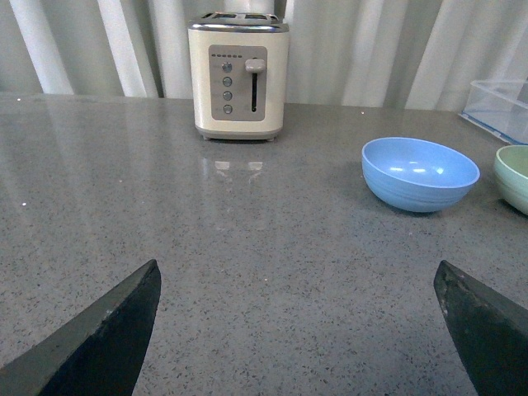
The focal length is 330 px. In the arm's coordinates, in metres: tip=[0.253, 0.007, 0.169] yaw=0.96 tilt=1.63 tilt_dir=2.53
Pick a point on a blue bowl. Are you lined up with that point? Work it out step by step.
Blue bowl: pixel (417, 175)
Going straight down, the gripper lands: below the image
Error right in the image ≈ 0.213 m
Error up in the image ≈ 0.351 m
Image right, in the arm's axes = (cos(yaw), sin(yaw)) = (cos(0.96), sin(0.96)) = (0.574, 0.819)
Image up, in the arm's axes = (-sin(yaw), cos(yaw)) = (-0.819, 0.574)
Move = error right × image right + error up × image up = 0.213 × (0.574, 0.819) + 0.351 × (-0.819, 0.574) = (-0.165, 0.376) m
Goal = tip + move = (0.253, 0.007) + (-0.165, 0.376) = (0.088, 0.383) m
Length of the move = √((-0.165)² + 0.376²) = 0.411 m
Lined up (within 0.02 m)? 0.411 ≥ 0.02, so no
